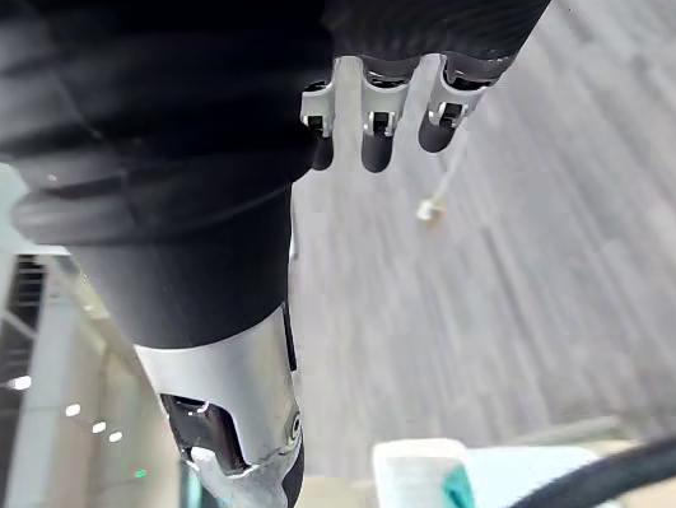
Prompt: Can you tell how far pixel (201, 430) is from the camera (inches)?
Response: 2.7 in.

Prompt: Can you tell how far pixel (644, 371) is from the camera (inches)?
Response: 28.0 in.

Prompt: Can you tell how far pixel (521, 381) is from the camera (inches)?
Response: 38.6 in.

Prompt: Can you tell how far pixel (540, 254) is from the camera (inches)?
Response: 36.5 in.

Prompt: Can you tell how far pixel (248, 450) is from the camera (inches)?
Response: 2.9 in.

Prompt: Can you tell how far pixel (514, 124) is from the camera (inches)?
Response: 39.6 in.

